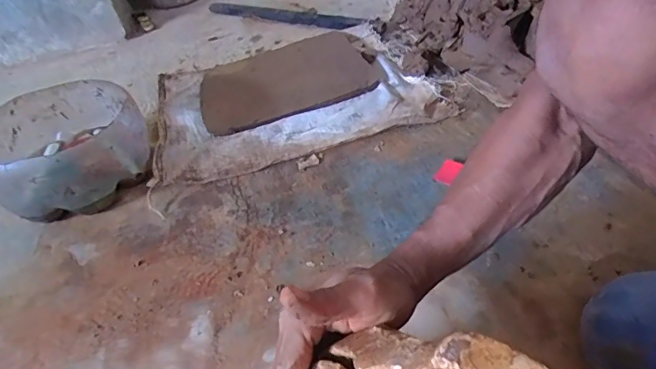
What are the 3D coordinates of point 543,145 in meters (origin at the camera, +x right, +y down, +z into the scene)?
(0.178, -0.032, 0.360)

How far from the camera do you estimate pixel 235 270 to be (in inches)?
23.08

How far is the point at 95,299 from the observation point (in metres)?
0.586

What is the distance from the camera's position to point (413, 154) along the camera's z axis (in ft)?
2.340

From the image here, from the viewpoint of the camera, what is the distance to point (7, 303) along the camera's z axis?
23.44 inches

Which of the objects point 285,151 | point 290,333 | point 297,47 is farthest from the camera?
point 297,47

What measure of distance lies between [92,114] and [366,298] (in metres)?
0.701

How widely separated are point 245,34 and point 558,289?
931 mm

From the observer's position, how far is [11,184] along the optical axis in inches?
24.51

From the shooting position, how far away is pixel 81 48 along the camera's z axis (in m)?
1.219

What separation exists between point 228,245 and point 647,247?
21.02 inches

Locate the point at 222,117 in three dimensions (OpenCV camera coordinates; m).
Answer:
(-0.189, -0.122, 0.823)

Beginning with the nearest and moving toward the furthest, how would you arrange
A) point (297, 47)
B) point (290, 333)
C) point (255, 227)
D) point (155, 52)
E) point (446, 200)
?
point (290, 333), point (446, 200), point (255, 227), point (297, 47), point (155, 52)

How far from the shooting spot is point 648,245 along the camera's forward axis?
0.526 meters

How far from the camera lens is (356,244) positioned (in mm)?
591

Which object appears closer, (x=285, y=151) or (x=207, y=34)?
(x=285, y=151)

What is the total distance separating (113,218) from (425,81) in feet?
1.907

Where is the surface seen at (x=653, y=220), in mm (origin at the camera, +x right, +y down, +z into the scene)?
(420, 46, 554)

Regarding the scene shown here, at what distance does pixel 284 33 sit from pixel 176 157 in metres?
0.494

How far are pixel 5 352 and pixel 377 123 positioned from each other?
1.919ft

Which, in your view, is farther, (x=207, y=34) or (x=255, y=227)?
(x=207, y=34)

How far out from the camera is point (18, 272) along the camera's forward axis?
25.00 inches

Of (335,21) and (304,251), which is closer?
(304,251)
